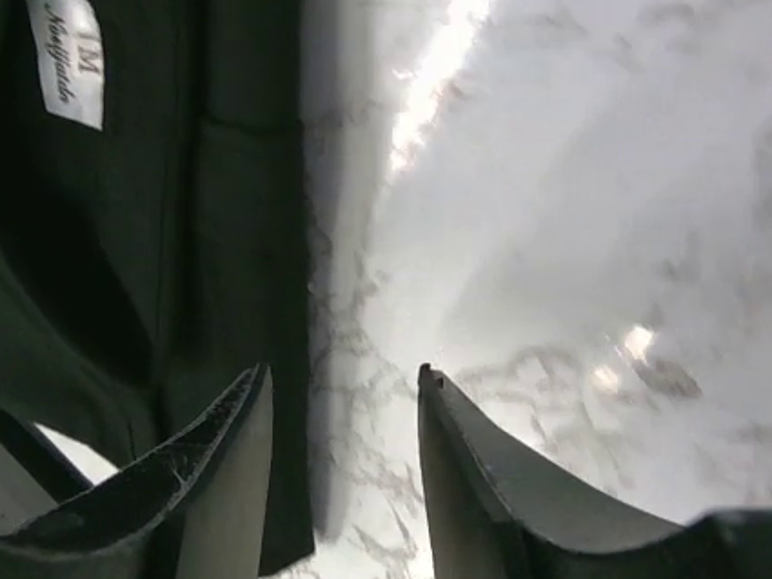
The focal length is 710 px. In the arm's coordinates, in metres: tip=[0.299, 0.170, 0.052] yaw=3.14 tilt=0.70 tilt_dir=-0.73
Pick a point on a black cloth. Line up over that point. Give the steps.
Black cloth: pixel (124, 267)
Where the gripper would land: (433, 309)
Offset right in the image ~ -0.083 m
Offset up in the image ~ 0.003 m
Image right, in the arm's axes = (cos(yaw), sin(yaw)) = (cos(3.14), sin(3.14)) = (-1.000, 0.002)
Image up, in the arm's axes = (-sin(yaw), cos(yaw)) = (-0.002, -1.000)
Move = offset right * image right + offset up * image up = -0.083 * (-1.000, 0.002) + 0.003 * (-0.002, -1.000) = (0.083, -0.003) m
New position = tip + move = (0.299, 0.170) + (0.083, -0.003) = (0.382, 0.167) m
Distance to move = sqrt(0.083**2 + (-0.003)**2) = 0.083 m
Lined up before moving (within 0.02 m)? 0.083 >= 0.02, so no
